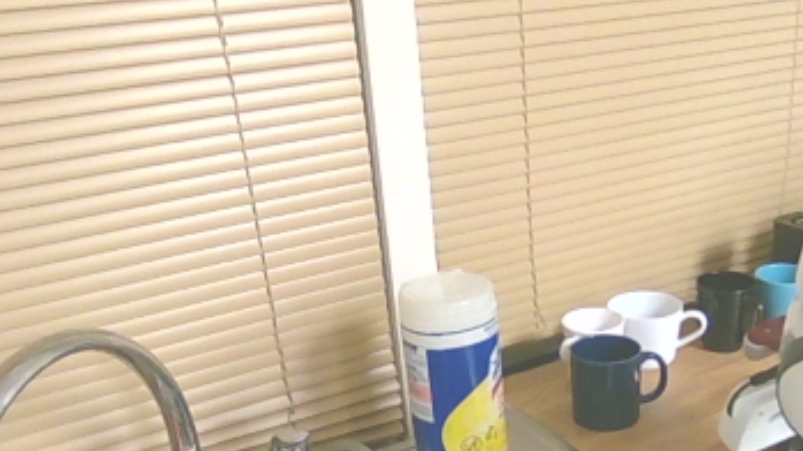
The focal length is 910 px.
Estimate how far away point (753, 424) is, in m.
0.821
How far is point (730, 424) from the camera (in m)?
0.840
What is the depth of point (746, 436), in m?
0.831
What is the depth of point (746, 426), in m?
0.822
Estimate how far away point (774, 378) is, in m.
0.809
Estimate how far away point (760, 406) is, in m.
0.810
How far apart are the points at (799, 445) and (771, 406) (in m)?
0.113
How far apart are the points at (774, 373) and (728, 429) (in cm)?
7.1
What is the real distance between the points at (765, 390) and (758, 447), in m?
0.066
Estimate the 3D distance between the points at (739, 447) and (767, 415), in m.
0.042
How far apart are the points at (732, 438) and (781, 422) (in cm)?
4.6
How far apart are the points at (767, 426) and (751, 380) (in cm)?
5.8
